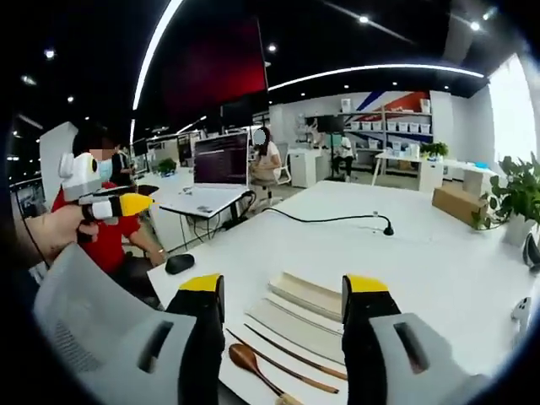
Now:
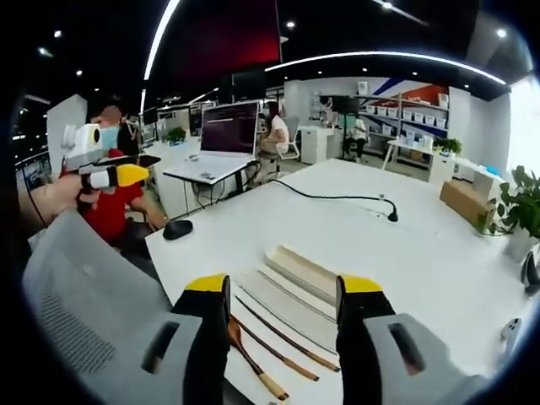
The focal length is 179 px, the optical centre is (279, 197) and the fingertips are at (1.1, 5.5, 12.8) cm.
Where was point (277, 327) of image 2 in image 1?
[290, 349]
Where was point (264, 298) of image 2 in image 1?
[274, 323]
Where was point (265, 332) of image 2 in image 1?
[279, 355]
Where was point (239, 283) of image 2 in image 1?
[247, 311]
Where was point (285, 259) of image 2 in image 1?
[290, 285]
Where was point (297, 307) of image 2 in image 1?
[307, 328]
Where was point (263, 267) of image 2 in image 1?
[269, 294]
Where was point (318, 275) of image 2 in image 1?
[324, 296]
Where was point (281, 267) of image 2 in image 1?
[287, 293]
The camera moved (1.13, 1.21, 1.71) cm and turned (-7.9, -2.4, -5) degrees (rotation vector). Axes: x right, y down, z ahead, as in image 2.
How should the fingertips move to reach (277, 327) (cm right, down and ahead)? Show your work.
Match in image 1: (290, 349)
Lens distortion: too large to triangulate
Depth ≈ 23.8 cm
Right of the camera ≈ -0.3 cm
Down from the camera ≈ 21.5 cm
From the fingertips = (right, down, depth) − fingertips = (-0.3, 21.5, 23.8) − (1.1, 5.5, 12.8) = (-1.4, 16.0, 11.0) cm
Between the fingers? no
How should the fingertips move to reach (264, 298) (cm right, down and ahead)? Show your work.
Match in image 1: (274, 323)
Lens distortion: too large to triangulate
Depth ≈ 29.6 cm
Right of the camera ≈ -2.7 cm
Down from the camera ≈ 18.9 cm
From the fingertips = (right, down, depth) − fingertips = (-2.7, 18.9, 29.6) − (1.1, 5.5, 12.8) = (-3.8, 13.4, 16.8) cm
Between the fingers? no
